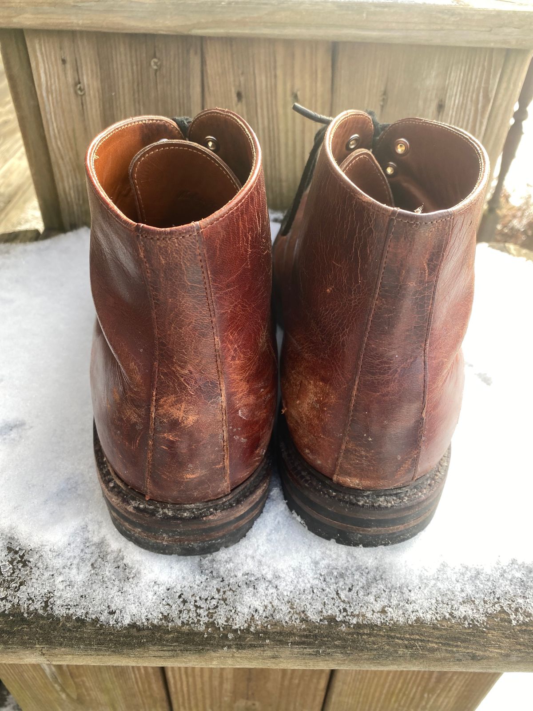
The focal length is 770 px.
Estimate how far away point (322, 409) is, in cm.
35.1
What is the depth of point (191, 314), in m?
0.312
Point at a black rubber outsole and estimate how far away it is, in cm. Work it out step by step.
Location: (183, 516)
Edge pixels: (108, 509), (259, 515)
Size in the image = sqrt((259 - 108)^2 + (515 - 509)^2) = 151 px
Actual size ≈ 7.1 cm
Depth = focal length * actual size / size in the image = 770 * 7.1 / 151 = 36.2 cm
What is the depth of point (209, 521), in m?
0.360
